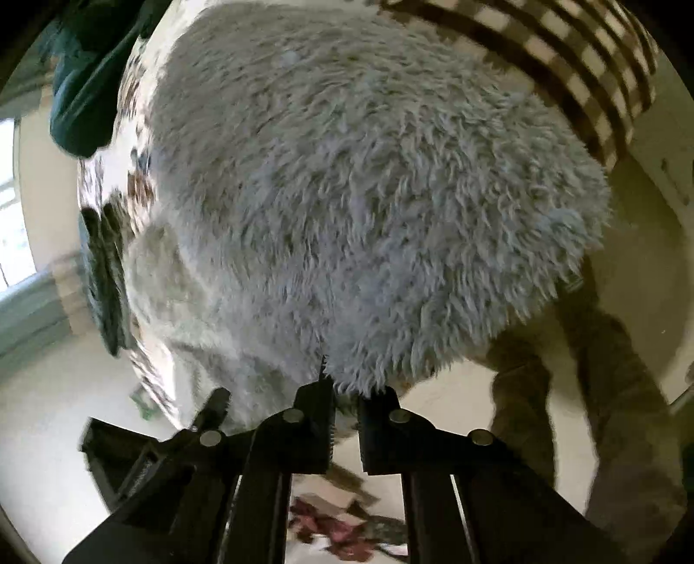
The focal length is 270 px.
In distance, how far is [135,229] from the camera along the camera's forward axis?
418 millimetres

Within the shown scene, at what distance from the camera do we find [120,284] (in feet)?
1.647

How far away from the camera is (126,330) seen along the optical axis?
0.592 metres

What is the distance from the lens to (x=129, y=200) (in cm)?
40.8

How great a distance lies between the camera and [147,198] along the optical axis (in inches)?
13.63

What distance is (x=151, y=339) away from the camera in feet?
1.881

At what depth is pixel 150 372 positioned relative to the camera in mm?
749

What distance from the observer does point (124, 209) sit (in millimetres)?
444
